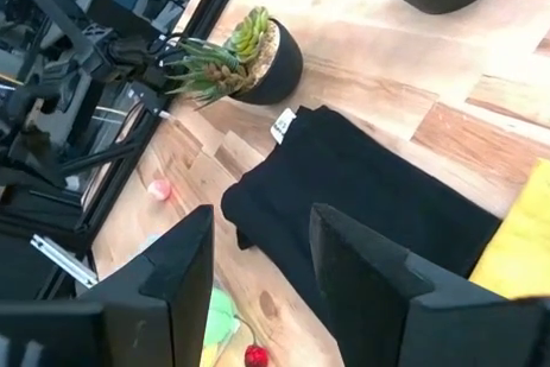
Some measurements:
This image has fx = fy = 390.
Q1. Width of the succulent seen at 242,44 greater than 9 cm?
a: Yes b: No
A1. b

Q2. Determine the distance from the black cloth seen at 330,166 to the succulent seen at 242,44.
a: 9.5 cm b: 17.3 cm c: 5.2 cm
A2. b

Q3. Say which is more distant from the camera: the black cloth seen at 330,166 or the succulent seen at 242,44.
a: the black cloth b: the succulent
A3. b

